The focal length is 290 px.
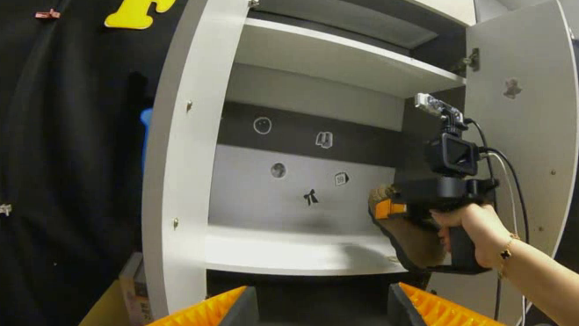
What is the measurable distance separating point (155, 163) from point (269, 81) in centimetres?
55.1

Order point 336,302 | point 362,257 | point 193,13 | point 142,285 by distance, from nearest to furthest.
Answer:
point 193,13 < point 142,285 < point 362,257 < point 336,302

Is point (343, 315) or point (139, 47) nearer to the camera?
point (343, 315)

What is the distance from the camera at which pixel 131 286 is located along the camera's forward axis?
398 millimetres

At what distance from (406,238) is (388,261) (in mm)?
158

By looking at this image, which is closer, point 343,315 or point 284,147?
point 343,315

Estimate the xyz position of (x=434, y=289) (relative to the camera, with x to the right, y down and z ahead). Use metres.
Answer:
(0.291, 0.302, 0.469)

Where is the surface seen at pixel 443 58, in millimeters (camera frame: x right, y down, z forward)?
(363, -288, 558)

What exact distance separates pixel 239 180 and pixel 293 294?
351 mm

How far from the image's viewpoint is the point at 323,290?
67.1cm

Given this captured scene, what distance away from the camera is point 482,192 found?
27.9cm

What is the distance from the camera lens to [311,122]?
2.290 feet

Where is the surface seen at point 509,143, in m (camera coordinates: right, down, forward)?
(0.360, -0.035, 0.358)

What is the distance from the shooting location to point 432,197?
0.286m

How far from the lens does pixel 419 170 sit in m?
0.634

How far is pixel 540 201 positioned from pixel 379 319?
45.8cm

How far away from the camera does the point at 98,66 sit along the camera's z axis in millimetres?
637

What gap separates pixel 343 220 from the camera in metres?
0.732

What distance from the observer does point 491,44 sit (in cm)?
39.5

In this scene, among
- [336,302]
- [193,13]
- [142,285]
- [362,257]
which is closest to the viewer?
[193,13]

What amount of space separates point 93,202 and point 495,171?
38.90 inches

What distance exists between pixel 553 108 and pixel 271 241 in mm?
573
